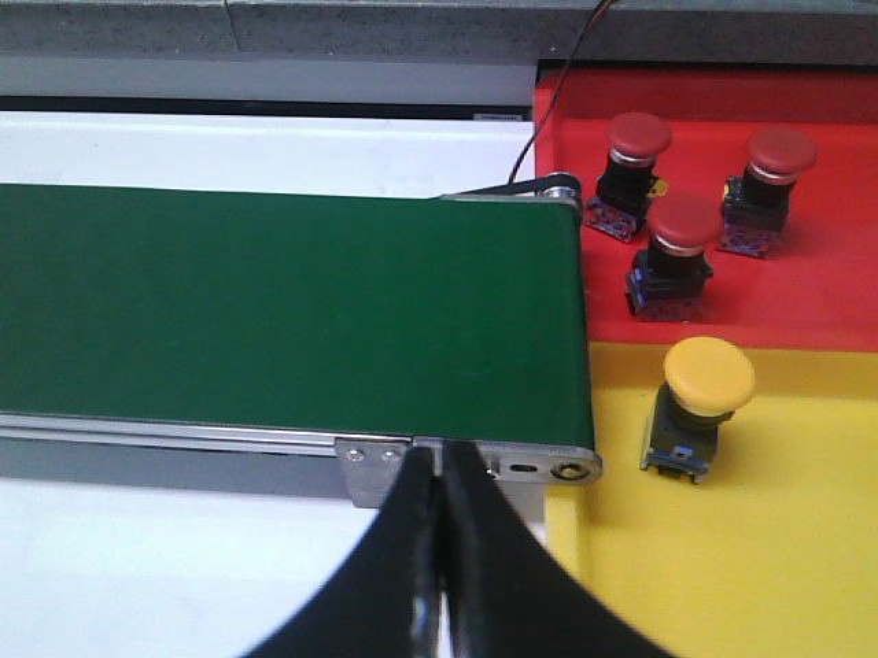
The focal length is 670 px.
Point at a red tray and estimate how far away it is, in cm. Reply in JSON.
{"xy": [810, 298], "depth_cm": 40.9}
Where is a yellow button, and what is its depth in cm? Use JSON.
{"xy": [708, 373], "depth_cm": 29.2}
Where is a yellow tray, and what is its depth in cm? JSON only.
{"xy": [755, 561], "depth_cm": 31.5}
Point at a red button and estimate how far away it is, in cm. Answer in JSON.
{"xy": [638, 133], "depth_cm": 39.6}
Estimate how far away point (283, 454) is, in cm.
30.6
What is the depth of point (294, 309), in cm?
33.4
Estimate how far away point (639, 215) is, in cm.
42.8
